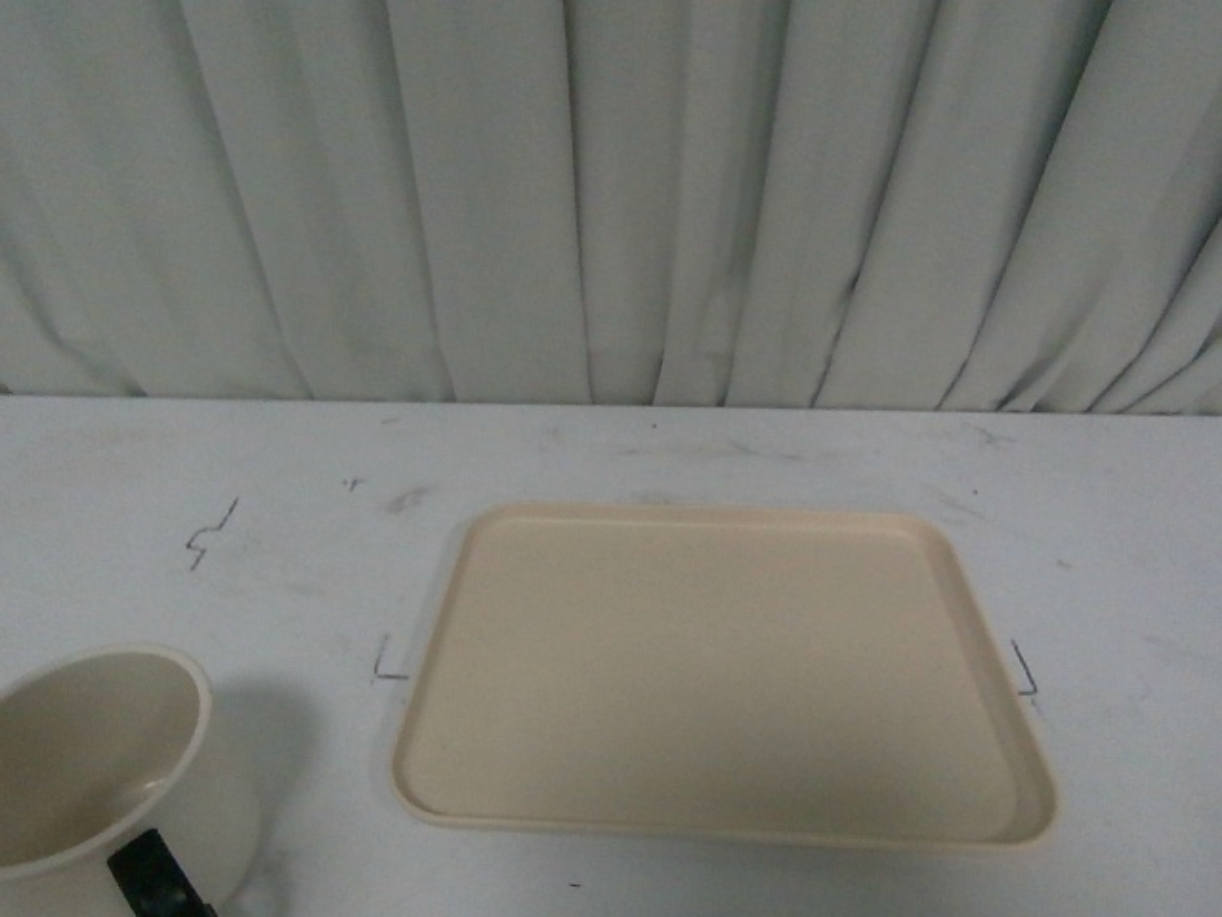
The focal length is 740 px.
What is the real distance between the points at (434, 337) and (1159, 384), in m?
0.56
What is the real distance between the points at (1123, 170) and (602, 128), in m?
0.32
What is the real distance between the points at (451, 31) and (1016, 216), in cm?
37.9
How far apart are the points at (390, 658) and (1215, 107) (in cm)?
55.9
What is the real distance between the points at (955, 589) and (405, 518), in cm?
35.0
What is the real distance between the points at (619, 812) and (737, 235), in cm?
36.6
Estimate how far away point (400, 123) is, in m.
0.46
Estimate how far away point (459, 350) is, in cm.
56.6
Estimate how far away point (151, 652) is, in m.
0.30
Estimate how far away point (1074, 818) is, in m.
0.33
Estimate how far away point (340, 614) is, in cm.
43.4
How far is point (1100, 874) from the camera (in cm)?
32.6
